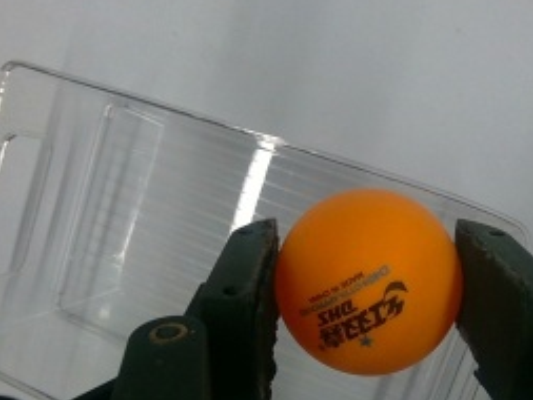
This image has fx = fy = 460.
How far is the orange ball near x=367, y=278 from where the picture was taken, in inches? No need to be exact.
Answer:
Depth: 3 inches.
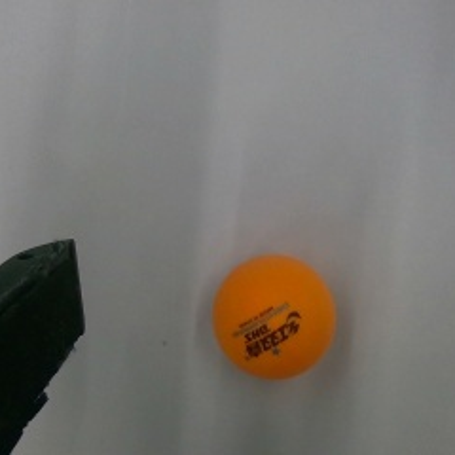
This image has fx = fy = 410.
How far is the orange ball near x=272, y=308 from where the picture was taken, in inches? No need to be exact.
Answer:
Depth: 5 inches.
